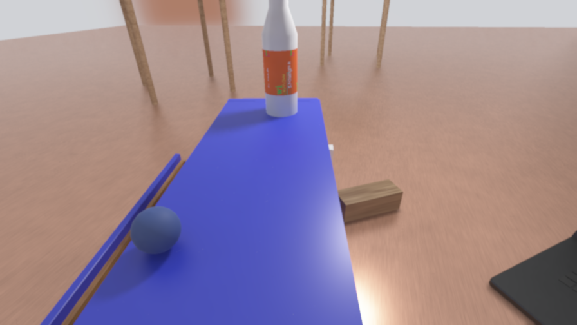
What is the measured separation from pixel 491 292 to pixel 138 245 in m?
0.526

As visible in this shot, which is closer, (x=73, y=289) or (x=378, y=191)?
(x=73, y=289)

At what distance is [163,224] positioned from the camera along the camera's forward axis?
229 millimetres

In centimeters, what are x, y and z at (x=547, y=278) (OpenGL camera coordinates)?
(42.7, -19.0, -46.4)

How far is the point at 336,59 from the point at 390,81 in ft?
2.338

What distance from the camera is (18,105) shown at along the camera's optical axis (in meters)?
1.327

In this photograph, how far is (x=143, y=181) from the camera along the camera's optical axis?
75.3 cm

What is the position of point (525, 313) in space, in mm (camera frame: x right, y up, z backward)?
(354, -225, -421)

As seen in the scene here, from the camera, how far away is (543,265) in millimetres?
486

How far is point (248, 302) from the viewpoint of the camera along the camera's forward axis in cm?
20.5

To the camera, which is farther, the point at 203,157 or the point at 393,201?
the point at 393,201

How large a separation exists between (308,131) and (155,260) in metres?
0.299

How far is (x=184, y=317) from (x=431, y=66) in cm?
212.9

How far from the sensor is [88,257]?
1.749ft

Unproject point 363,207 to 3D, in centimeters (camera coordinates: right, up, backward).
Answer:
(16.0, -9.7, -60.0)

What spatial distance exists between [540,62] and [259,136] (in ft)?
7.843

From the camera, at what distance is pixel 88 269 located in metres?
0.384

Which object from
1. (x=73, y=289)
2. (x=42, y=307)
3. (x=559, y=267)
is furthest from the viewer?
(x=559, y=267)

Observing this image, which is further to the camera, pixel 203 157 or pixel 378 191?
pixel 378 191

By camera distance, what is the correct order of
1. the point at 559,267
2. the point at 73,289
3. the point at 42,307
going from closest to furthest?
the point at 73,289 < the point at 42,307 < the point at 559,267

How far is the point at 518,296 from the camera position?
437mm

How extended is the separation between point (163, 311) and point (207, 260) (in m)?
0.049

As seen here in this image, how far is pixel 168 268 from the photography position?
0.232m
